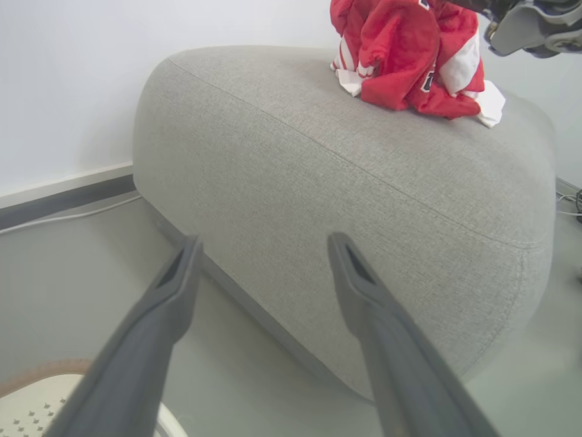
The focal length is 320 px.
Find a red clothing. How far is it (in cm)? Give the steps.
Position in the image: (405, 45)
Opposite edges: (338, 51), (479, 51)
Span in the image = 479 - 338 = 141 px
Actual span ≈ 16.6 cm
Distance = focal length · actual span / span in the image = 320 · 16.6 / 141 = 37.7 cm
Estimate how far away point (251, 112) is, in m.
0.361
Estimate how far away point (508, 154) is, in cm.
36.2
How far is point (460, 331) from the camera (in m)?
0.276
